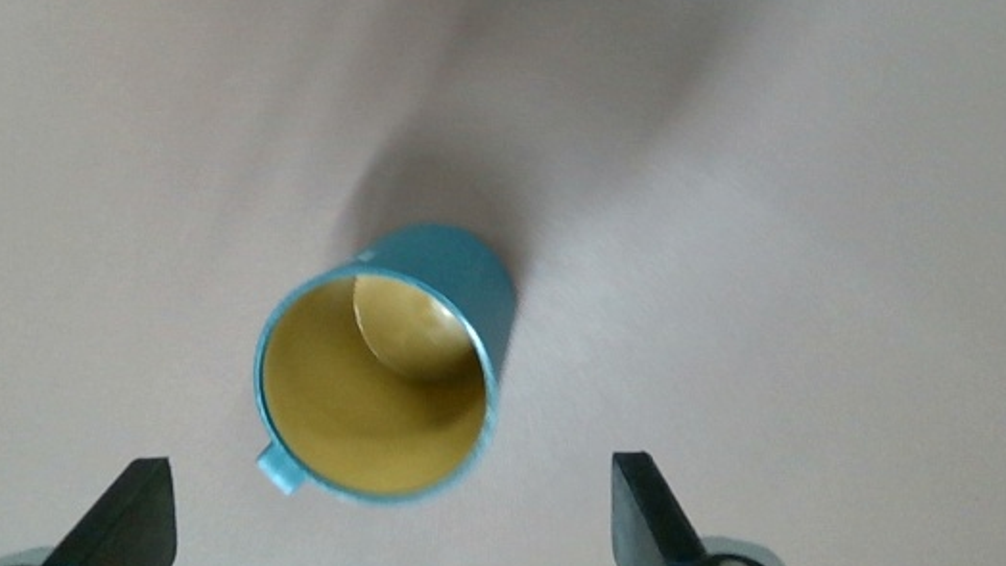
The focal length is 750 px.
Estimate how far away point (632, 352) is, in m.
0.317
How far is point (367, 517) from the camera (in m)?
0.352
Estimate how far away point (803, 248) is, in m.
0.298
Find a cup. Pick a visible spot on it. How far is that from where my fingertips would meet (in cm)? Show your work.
Where the fingertips would meet: pixel (393, 467), depth ≈ 16.4 cm
Cup: pixel (381, 377), depth ≈ 31.9 cm
Forward = object depth - fingertip depth = 31.9 - 16.4 = 15.5 cm
Right of the fingertips ≈ -1.5 cm
Down from the fingertips ≈ 1.8 cm
Distance = sqrt(forward^2 + right^2 + down^2) = sqrt(15.5^2 + (-1.5)^2 + 1.8^2) = 15.7 cm
